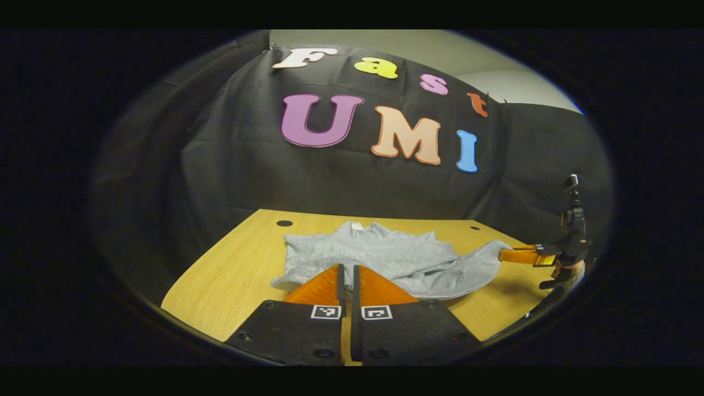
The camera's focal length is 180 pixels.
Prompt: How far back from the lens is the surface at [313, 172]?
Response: 651 millimeters

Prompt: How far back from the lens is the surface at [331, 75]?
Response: 552 millimeters

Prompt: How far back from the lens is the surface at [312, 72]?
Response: 530 millimeters

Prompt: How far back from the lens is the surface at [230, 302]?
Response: 173 millimeters

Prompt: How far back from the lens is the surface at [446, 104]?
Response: 698 millimeters

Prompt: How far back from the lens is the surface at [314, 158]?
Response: 637 millimeters

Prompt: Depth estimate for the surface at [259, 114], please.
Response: 535 millimeters

